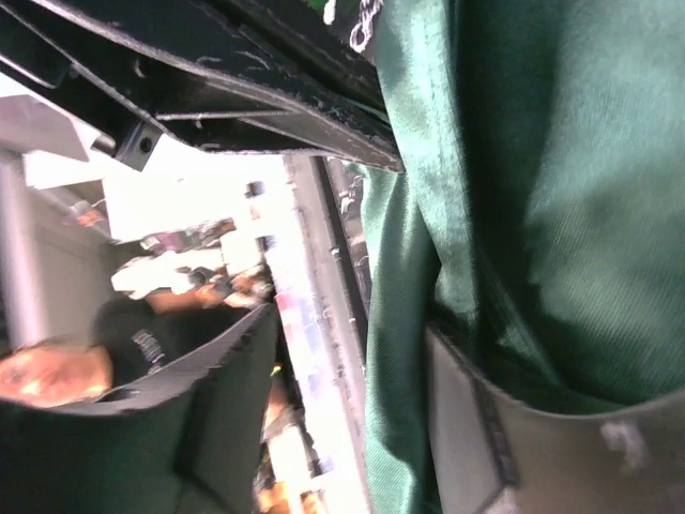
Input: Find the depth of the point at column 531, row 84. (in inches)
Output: approximately 3.3 inches
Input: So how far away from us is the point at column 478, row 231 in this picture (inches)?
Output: approximately 4.2 inches
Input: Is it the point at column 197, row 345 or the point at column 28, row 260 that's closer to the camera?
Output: the point at column 197, row 345
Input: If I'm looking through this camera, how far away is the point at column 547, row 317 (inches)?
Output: approximately 3.8 inches
